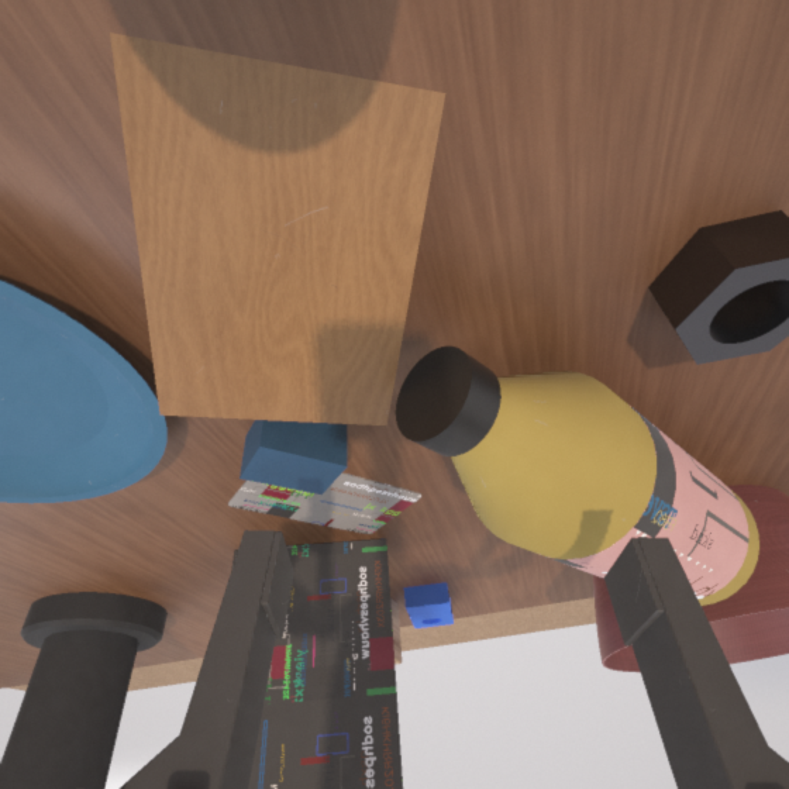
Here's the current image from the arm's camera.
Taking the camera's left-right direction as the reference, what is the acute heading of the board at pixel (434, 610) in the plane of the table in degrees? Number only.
82
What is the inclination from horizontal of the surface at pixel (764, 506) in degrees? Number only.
74
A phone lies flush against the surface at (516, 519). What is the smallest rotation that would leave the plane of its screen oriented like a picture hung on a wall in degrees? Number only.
57
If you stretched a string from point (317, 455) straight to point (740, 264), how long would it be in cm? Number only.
14.6
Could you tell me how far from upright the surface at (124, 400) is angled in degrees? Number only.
65
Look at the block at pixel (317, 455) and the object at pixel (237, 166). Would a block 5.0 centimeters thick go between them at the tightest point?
no
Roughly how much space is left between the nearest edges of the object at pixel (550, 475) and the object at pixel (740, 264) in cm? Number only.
2.4
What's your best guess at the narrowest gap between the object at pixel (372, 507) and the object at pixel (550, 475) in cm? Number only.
5.9
